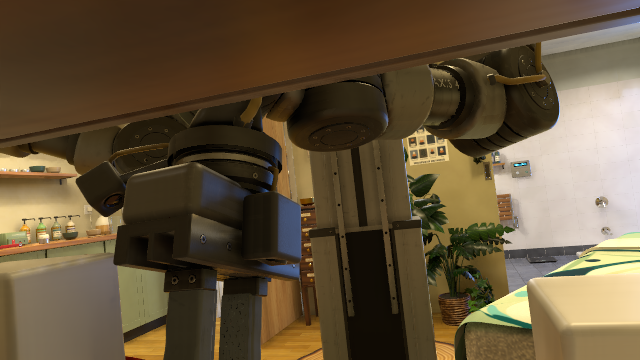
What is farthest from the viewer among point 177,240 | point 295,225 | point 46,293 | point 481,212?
point 481,212

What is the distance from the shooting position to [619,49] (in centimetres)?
508.5

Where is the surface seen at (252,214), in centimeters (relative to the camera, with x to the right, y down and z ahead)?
(-3.6, 1.9, 23.2)

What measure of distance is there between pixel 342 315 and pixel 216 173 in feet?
2.136

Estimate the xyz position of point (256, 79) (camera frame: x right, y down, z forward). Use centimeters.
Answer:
(-1.2, -1.9, 8.0)

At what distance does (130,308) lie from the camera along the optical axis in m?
3.502

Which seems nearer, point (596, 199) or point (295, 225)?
point (295, 225)

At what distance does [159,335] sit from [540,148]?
4.714 meters

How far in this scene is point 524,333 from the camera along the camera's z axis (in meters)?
1.072

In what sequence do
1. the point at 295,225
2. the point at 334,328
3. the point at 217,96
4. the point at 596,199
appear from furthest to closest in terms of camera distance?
the point at 596,199 > the point at 334,328 > the point at 295,225 > the point at 217,96

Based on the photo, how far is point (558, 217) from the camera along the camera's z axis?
525.2 cm

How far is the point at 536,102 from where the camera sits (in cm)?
42.2

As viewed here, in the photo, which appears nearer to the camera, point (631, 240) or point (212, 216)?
point (212, 216)

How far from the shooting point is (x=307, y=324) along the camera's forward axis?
3418 millimetres

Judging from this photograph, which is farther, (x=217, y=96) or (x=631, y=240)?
(x=631, y=240)

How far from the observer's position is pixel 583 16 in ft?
0.217

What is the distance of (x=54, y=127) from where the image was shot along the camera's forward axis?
100mm

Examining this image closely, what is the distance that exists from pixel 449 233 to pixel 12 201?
3.284m

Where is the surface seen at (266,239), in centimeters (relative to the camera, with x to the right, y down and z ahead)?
(-2.8, 3.1, 22.4)

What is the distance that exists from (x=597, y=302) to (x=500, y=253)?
3.280 m

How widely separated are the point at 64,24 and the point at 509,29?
0.205ft

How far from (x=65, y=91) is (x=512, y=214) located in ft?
19.089

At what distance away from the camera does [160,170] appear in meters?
0.216
